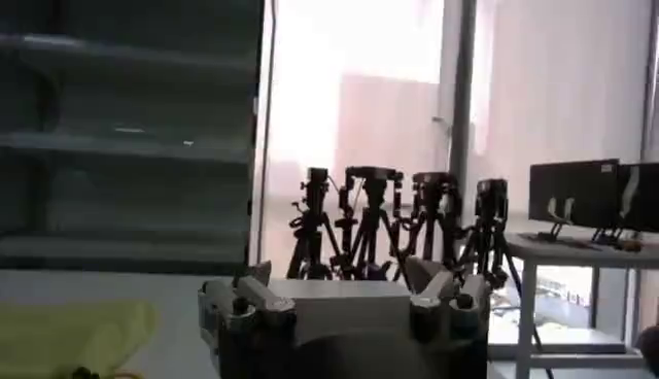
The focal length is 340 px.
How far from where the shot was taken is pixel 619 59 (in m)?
2.11

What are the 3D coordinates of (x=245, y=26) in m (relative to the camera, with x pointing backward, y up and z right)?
(-1.590, 0.795, -0.413)

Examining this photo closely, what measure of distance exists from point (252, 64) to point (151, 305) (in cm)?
97.3

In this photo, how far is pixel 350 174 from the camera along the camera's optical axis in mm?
1411

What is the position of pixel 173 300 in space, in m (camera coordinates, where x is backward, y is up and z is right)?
(-0.557, -0.171, -0.263)

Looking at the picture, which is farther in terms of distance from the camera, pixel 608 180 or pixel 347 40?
pixel 347 40

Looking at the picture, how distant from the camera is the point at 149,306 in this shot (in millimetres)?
525

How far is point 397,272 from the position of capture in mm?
1539

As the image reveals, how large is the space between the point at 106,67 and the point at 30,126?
0.41 m

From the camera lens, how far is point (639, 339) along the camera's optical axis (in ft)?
6.73

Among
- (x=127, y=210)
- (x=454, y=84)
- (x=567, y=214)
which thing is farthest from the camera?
(x=454, y=84)

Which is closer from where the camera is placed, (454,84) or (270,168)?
(270,168)

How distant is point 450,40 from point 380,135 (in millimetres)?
680

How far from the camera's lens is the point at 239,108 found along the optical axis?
5.193 ft

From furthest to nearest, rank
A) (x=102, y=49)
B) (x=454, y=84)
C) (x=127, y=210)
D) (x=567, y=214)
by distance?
(x=454, y=84)
(x=567, y=214)
(x=127, y=210)
(x=102, y=49)

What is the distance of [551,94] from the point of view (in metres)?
2.04

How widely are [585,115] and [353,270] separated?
5.891ft

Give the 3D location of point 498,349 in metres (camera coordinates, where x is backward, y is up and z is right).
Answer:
(-2.039, -0.924, 0.996)

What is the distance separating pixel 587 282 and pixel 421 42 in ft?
6.28

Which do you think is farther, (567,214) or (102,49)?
(567,214)

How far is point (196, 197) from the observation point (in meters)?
1.53

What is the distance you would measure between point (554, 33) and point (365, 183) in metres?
1.61

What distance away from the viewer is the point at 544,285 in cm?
222.2
